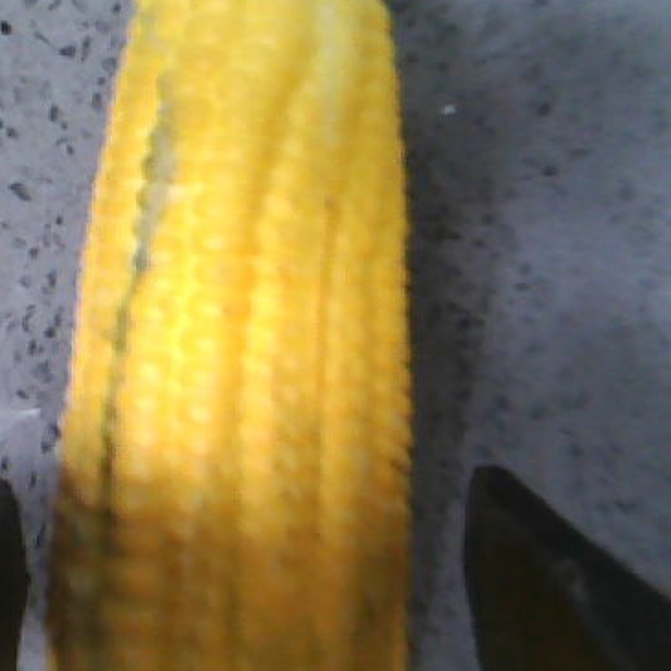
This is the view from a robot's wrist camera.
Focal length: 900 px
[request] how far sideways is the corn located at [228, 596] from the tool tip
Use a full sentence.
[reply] The arm's lateral step to align the jaws with the corn is 0.002 metres to the left.
